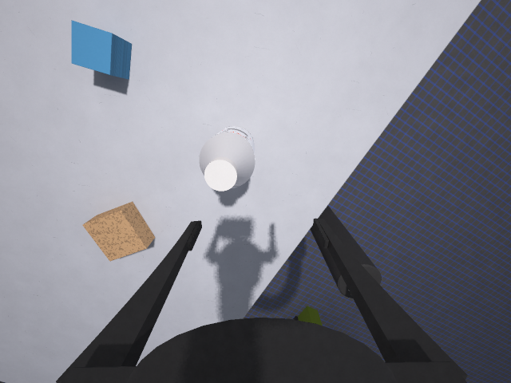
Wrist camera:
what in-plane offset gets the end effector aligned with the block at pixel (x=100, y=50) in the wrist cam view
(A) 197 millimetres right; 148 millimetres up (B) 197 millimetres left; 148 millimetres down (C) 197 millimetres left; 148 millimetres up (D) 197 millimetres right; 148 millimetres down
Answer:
C
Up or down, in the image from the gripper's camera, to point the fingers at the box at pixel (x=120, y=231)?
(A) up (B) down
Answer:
B
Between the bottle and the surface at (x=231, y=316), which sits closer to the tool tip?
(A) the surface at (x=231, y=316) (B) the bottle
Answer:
B
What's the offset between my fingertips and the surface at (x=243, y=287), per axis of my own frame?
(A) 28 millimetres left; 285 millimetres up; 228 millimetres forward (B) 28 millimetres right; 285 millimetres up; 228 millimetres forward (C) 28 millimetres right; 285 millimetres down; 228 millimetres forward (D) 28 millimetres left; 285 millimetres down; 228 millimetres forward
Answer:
D
